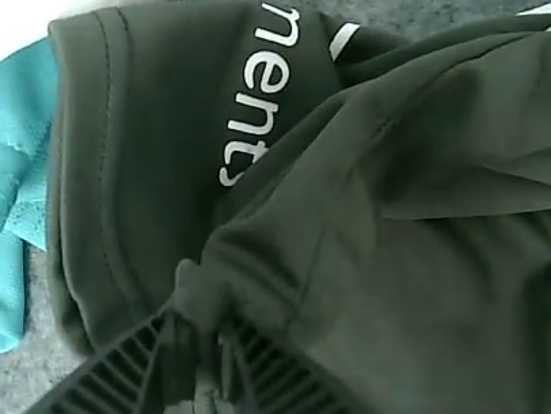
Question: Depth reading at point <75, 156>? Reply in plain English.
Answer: Looks like 14.3 cm.

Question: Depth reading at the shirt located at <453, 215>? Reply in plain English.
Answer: Looks like 18.5 cm.

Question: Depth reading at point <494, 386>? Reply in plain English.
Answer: Looks like 19.7 cm.

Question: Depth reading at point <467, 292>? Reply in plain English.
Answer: Looks like 19.4 cm.

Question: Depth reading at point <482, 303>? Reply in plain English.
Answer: Looks like 19.4 cm.

